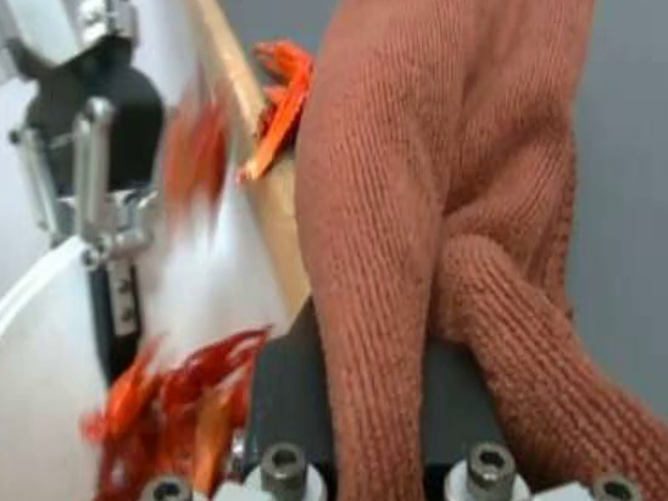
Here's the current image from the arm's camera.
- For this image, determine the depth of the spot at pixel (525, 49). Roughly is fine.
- Maybe 17 centimeters.
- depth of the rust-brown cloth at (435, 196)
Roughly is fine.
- It's roughly 12 centimeters from the lens.
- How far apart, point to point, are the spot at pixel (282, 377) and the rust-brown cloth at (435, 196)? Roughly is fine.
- Roughly 4 centimeters in a straight line.
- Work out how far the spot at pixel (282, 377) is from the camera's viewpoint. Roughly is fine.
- The spot at pixel (282, 377) sits about 11 centimeters away.
